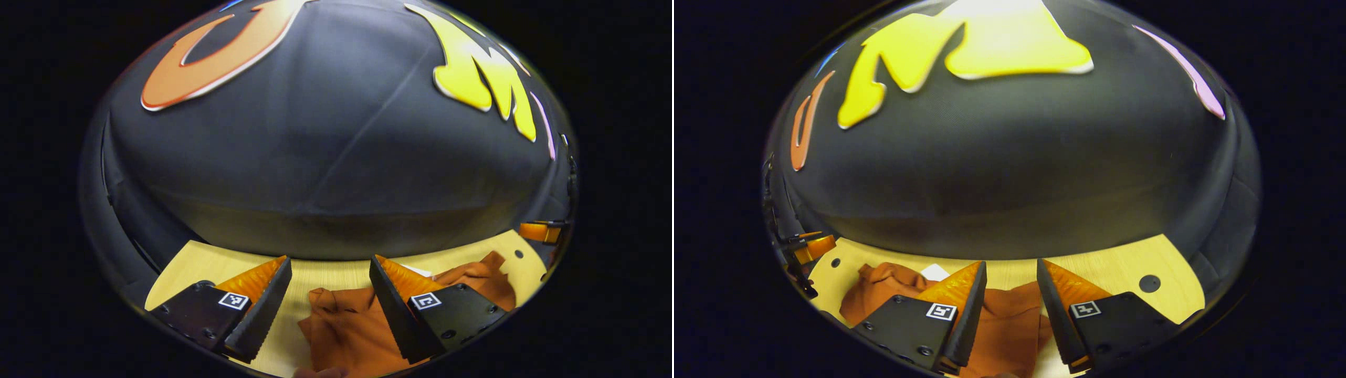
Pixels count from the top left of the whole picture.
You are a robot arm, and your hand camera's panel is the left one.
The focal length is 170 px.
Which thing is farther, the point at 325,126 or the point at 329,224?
the point at 329,224

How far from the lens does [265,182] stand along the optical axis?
20.0cm

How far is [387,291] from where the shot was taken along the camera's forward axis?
0.09 meters

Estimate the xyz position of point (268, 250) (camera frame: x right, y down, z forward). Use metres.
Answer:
(-0.127, 0.126, 0.286)

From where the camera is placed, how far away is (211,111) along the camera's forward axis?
0.14 m

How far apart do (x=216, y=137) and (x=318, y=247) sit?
0.25m

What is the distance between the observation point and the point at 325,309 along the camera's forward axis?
0.19 m

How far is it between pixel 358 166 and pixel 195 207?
28.8cm

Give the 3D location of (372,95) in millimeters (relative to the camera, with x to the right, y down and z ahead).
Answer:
(40, -115, 145)

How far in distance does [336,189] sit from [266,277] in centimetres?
13.7

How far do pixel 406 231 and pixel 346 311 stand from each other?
176 mm

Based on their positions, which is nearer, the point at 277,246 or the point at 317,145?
the point at 317,145

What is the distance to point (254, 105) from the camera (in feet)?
0.49

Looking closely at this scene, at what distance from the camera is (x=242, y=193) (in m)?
0.21

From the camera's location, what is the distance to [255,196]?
21.2 cm

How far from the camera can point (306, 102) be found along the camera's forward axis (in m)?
0.15

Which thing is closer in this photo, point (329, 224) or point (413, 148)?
point (413, 148)

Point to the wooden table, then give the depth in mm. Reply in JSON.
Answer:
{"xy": [211, 259], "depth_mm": 249}

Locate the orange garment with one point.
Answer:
[347, 331]
